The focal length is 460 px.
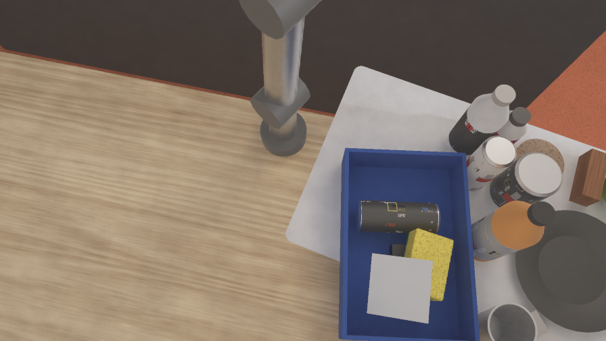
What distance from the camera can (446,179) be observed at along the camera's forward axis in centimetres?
82.0

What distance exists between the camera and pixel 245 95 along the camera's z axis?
1.576 m

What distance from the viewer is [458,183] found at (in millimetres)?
768

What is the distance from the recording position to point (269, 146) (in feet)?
2.657

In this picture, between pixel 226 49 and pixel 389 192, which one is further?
pixel 226 49

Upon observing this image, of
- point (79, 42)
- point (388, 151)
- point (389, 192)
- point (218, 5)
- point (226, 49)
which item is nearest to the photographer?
point (388, 151)

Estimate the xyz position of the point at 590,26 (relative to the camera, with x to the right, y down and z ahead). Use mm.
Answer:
(590, -295, 941)

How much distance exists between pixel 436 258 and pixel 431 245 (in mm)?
21

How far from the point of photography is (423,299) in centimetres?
67.5

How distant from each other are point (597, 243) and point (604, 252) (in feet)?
0.056

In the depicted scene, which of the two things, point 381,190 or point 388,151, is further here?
point 381,190

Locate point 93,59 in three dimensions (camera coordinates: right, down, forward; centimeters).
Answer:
(-71.5, -38.0, 156.4)

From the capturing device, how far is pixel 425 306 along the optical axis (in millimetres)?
673

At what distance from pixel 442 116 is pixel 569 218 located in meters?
0.281

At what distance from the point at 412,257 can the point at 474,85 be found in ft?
2.289

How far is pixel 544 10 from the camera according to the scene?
0.926 m

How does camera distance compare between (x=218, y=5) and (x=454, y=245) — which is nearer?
(x=454, y=245)

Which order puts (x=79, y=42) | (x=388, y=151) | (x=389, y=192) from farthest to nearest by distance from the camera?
(x=79, y=42), (x=389, y=192), (x=388, y=151)

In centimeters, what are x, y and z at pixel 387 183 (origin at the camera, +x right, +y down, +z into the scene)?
(15.2, 2.2, 81.8)

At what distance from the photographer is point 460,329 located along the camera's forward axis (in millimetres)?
731

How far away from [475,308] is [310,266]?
26.5cm

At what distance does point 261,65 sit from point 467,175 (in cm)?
78.7

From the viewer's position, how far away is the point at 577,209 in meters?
0.806
